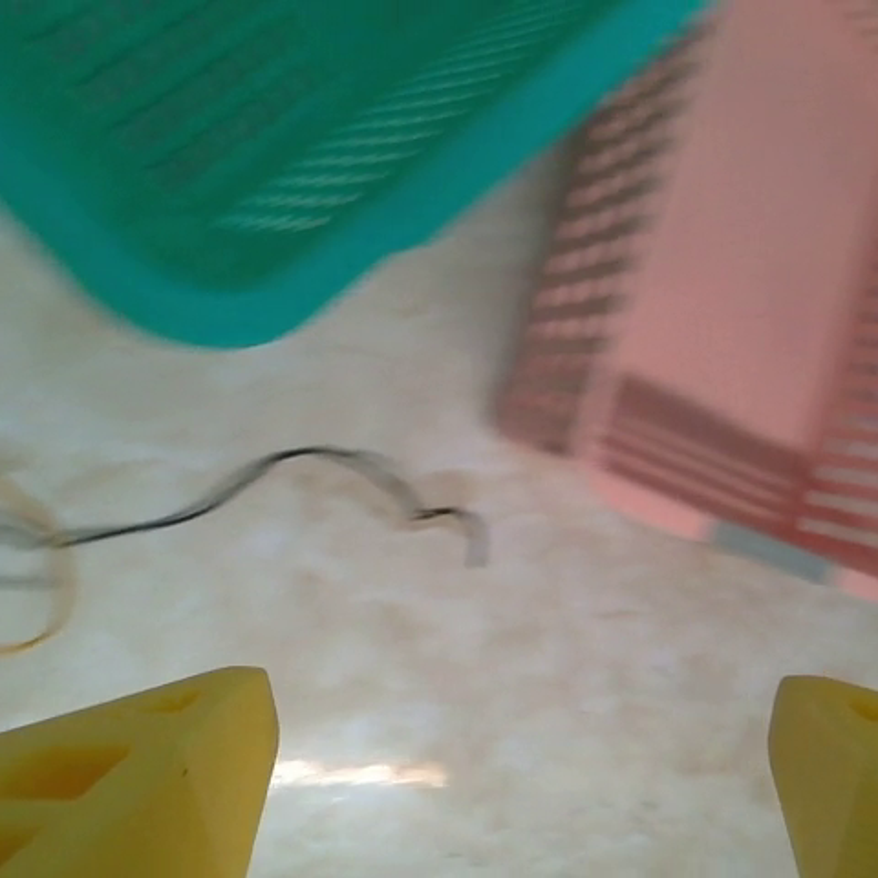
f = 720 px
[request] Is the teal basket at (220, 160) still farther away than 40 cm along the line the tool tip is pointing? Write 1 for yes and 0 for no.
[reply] 0
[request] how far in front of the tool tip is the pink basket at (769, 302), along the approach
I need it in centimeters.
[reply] Approximately 30.3 cm.
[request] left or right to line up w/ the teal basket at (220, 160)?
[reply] Left.
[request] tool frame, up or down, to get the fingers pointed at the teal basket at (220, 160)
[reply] Up.
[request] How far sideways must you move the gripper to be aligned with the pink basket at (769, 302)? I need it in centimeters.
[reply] Right: 12.8 cm.
